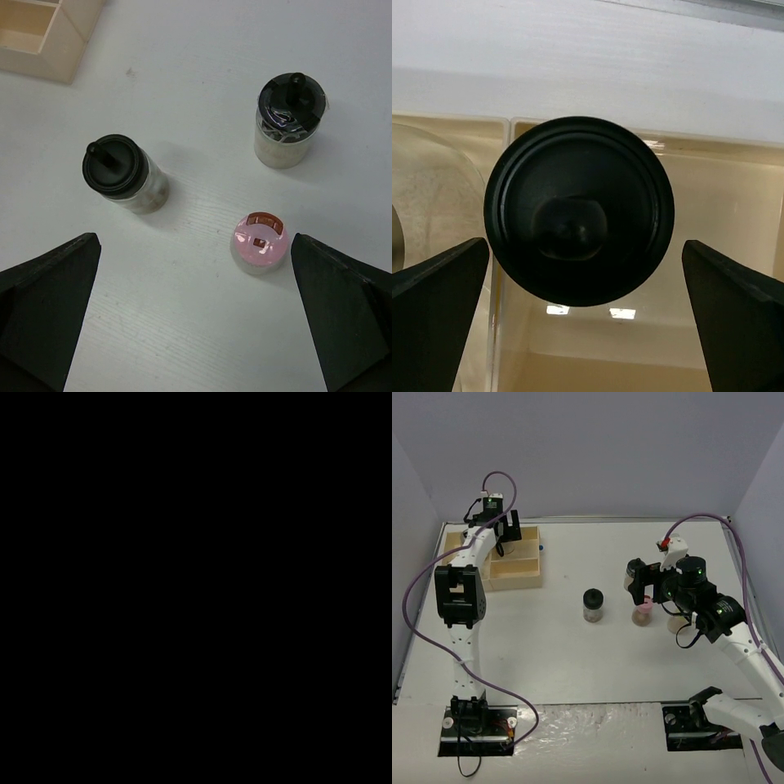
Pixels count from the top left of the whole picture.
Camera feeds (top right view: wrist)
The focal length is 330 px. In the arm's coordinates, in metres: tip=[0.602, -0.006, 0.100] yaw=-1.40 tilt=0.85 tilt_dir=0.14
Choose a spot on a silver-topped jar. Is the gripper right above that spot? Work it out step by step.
Silver-topped jar: pixel (415, 178)
Where the gripper would land: (584, 245)
Gap right in the image: about -0.112 m
Gap up in the image: about 0.034 m
Image right, in the arm's axes = (cos(yaw), sin(yaw)) = (cos(-1.40), sin(-1.40)) = (0.170, -0.985)
Image up, in the arm's axes = (-sin(yaw), cos(yaw)) = (0.985, 0.170)
Move = gap right * image right + gap up * image up = -0.112 * (0.170, -0.985) + 0.034 * (0.985, 0.170) = (0.014, 0.116) m
Goal = tip + move = (0.602, -0.006) + (0.014, 0.116) = (0.616, 0.110) m
Distance to move = sqrt(0.014^2 + 0.116^2) = 0.117 m
Lined up (within 0.02 m)? 0.117 >= 0.02, so no
